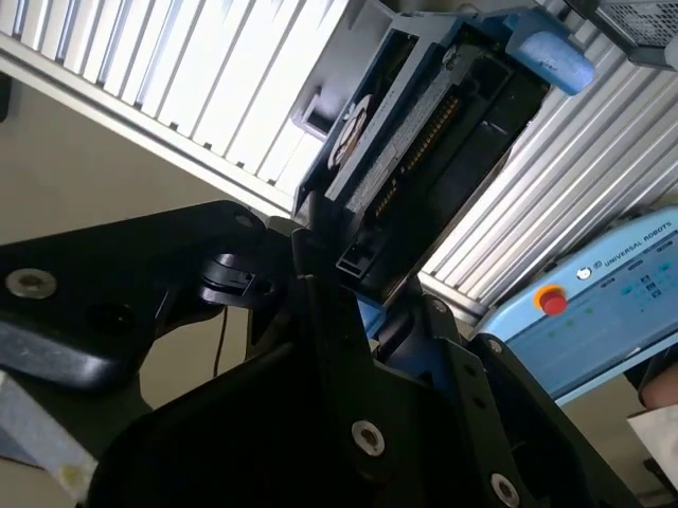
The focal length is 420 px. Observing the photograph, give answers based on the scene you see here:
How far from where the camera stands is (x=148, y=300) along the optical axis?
0.074 meters

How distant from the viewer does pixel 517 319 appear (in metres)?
0.535

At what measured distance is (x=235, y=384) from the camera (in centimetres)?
7.2

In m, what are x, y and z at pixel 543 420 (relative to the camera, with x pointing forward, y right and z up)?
(0.092, 0.046, -0.037)

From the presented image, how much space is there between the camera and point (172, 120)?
446 mm

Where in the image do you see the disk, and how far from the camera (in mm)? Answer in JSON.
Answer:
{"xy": [424, 118], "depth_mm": 113}

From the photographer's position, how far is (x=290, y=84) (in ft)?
1.404

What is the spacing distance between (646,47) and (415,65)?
40.3 centimetres

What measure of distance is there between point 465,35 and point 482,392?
9.1 centimetres

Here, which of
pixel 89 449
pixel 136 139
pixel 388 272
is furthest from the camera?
pixel 136 139

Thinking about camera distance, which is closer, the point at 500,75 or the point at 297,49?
the point at 500,75

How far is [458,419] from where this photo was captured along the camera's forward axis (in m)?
0.078

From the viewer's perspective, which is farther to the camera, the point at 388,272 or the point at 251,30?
the point at 251,30

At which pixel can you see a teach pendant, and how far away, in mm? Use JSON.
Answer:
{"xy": [593, 307], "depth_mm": 539}

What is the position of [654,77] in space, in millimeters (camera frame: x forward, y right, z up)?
(428, 326, 181)

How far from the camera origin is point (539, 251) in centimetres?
53.2

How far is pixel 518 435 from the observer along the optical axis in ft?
0.315

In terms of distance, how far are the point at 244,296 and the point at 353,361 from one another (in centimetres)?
3.9

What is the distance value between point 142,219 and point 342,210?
6.7 centimetres
